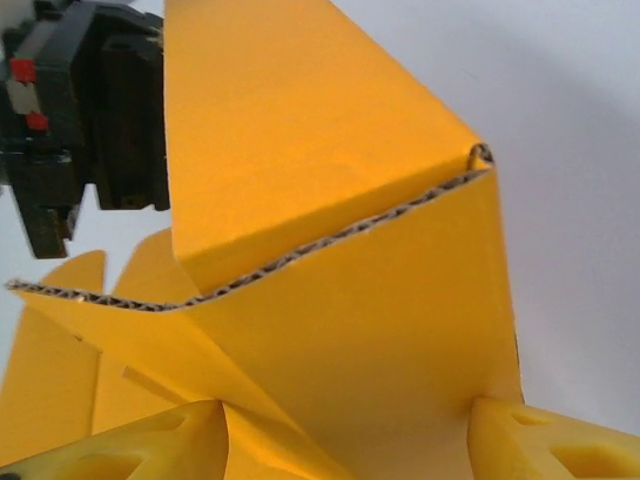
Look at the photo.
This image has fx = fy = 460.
### Compute the depth of pixel <615, 115> in camera coordinates. In millimeters, please. A rough figure will do. Tell me briefly.
Along the camera's viewing axis, pixel <615, 115> is 292 mm out.

### Measure the straight-line distance from pixel <584, 93> to pixel <613, 45>. In millimeters, please. A rough figure will do. Use a full sentence.
In the real scene, pixel <584, 93> and pixel <613, 45> are separated by 48 mm, point to point.

### Estimate the camera's range to pixel <613, 45>. In millimeters, please. A rough figure will do. Use a full sentence.
In this image, the depth of pixel <613, 45> is roughly 316 mm.

### what depth is pixel <590, 31> at
In millimeters, please. A rough figure will do. Tell me briefly.
The range from the camera to pixel <590, 31> is 327 mm.

### Work out how far pixel <604, 177> is from pixel <590, 31>. In millimeters, please. A rough figure will do. Tell me briefly.
The distance of pixel <604, 177> from pixel <590, 31> is about 127 mm.

### Distance of pixel <584, 93> from the lens, in millimeters? A rough figure will do. Tell me briefly.
The distance between the lens and pixel <584, 93> is 306 mm.

### Tell me: pixel <132, 181> or pixel <588, 186>, which is nearer the camera? Use a full sentence.
Measured from the camera, the closer of pixel <132, 181> and pixel <588, 186> is pixel <132, 181>.

